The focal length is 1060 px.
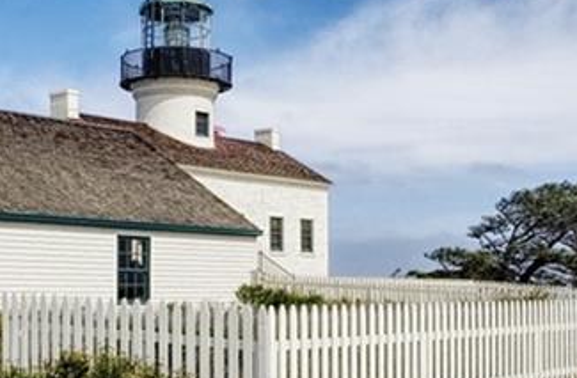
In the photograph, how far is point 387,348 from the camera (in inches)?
403

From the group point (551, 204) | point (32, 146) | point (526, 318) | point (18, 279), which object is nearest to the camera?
point (526, 318)

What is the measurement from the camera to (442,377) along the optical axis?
433 inches

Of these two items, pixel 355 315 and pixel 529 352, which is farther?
pixel 529 352

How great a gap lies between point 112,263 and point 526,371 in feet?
40.8

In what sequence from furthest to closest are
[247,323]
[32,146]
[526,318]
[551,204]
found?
[551,204], [32,146], [526,318], [247,323]

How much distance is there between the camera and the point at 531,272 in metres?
34.7

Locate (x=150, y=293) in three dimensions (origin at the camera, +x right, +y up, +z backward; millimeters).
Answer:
(-3136, -2361, -24016)

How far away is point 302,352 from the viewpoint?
30.5 ft

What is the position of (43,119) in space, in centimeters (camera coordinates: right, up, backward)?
(-634, 178, -2707)

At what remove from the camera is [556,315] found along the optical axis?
13.2 meters

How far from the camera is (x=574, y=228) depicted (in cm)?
3415

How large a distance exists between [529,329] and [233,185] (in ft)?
70.5

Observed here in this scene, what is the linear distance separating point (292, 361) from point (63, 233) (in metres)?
13.6

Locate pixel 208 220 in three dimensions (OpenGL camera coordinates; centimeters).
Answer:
(-194, -77, -2563)

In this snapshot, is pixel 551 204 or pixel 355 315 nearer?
pixel 355 315

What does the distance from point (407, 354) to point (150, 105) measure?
2488 centimetres

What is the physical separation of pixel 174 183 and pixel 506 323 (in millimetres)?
15942

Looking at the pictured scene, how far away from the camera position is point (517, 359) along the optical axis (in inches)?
483

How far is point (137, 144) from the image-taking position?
2870 cm

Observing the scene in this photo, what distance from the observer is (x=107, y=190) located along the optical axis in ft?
79.8

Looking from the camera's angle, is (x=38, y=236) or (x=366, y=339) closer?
(x=366, y=339)

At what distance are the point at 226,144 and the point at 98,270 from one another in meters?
14.1
